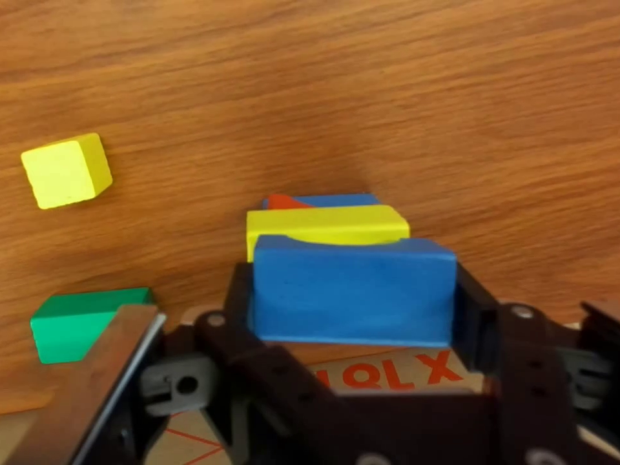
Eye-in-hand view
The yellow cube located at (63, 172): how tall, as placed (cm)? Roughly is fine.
It stands 3 cm high.

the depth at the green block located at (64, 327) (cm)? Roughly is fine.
That's 26 cm.

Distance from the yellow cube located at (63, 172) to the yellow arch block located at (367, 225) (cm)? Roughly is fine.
Looks like 15 cm.

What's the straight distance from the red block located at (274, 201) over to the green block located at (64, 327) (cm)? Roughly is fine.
Just about 14 cm.

